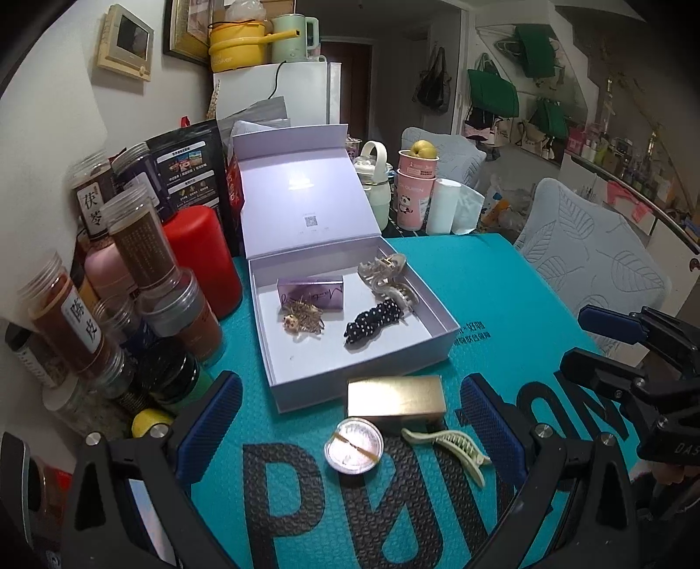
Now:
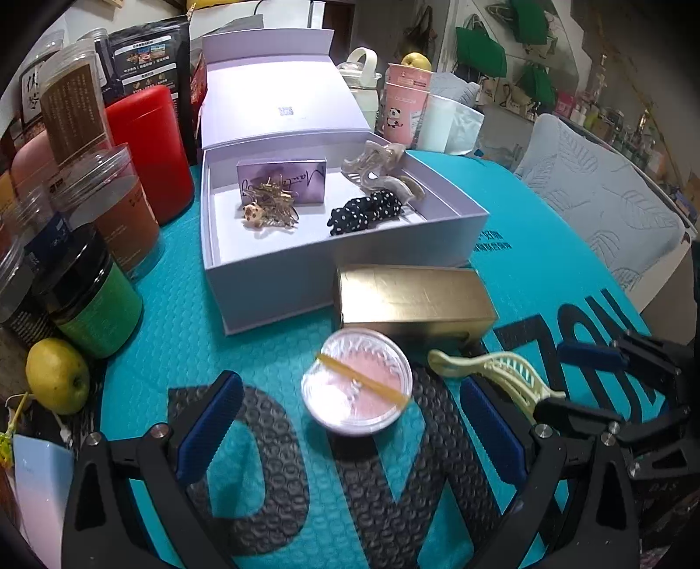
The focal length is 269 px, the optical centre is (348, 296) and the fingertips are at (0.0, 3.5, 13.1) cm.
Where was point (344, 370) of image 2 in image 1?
[347, 441]
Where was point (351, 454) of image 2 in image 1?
[349, 484]
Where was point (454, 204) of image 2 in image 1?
[438, 314]
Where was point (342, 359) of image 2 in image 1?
[346, 435]
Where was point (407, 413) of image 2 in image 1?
[384, 463]
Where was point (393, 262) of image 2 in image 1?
[384, 373]
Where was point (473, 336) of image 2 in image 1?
[432, 420]
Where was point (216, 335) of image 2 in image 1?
[272, 413]
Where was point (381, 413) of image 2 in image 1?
[364, 464]
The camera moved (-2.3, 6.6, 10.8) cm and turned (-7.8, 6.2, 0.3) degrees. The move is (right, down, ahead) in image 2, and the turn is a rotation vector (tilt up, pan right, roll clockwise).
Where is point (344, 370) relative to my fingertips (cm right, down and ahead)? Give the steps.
In image 1: (347, 441)
Lens distortion: too large to triangulate
Depth ≈ 12.5 cm
Right of the camera = (x − centre x) × depth ÷ focal length = (344 − 348) × 12.5 ÷ 269 = -0.2 cm
Down from the camera = (y − centre y) × depth ÷ focal length = (370 − 296) × 12.5 ÷ 269 = 3.4 cm
Offset = (right, down, depth) − fingertips = (-0.2, 3.4, 12.5) − (0.0, 3.5, 13.1) = (-0.2, -0.1, -0.6) cm
Between the fingers? yes
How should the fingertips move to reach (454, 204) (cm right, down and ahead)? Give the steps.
In image 1: (438, 314)
Lens distortion: too large to triangulate
Depth ≈ 23.6 cm
Right of the camera ≈ 10.3 cm
Down from the camera ≈ -9.0 cm
Offset = (right, down, depth) − fingertips = (10.3, -9.0, 23.6) − (0.0, 3.5, 13.1) = (10.3, -12.5, 10.5) cm
Between the fingers? no
